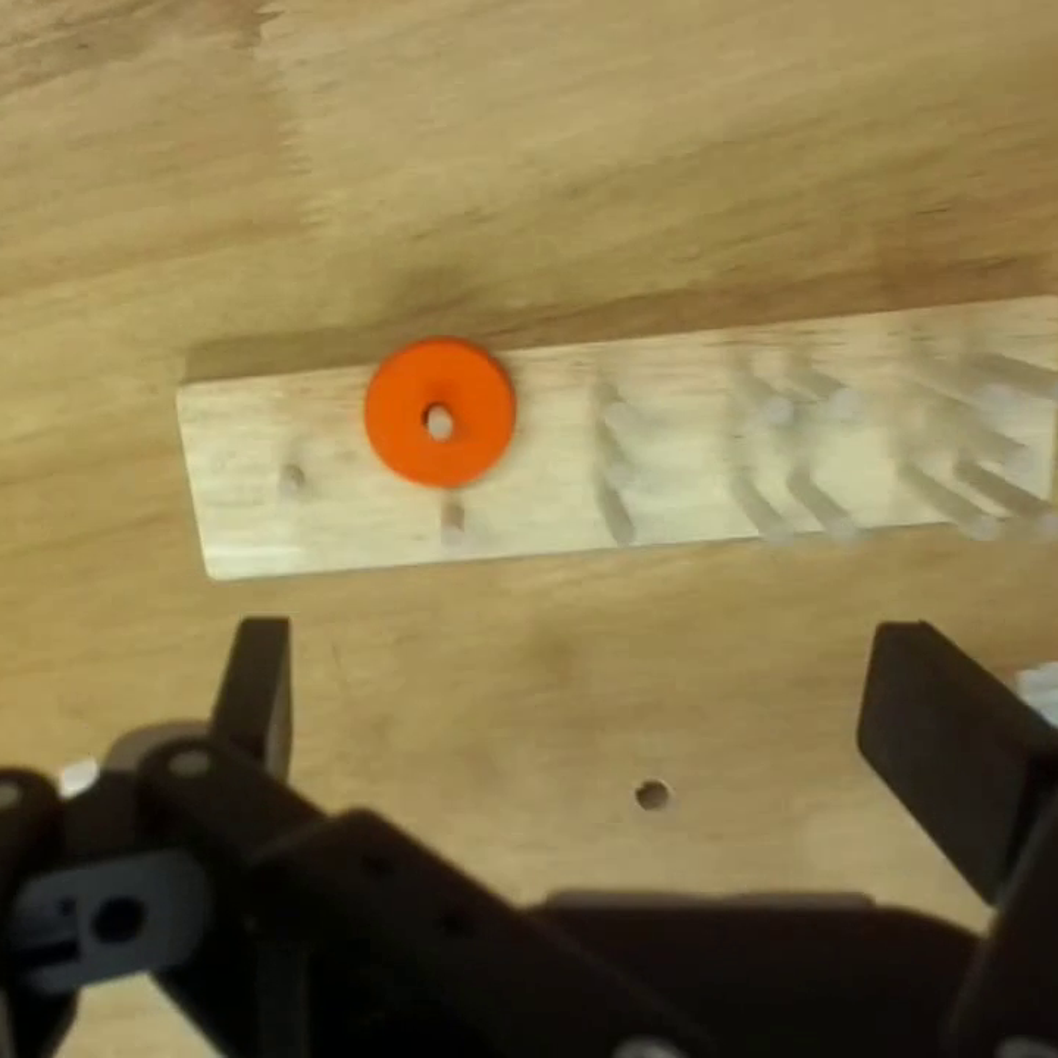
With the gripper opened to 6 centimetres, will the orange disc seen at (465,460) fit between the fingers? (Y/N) Y
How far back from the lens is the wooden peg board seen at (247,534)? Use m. Approximately 0.29 metres.
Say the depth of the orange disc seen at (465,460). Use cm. 26 centimetres.
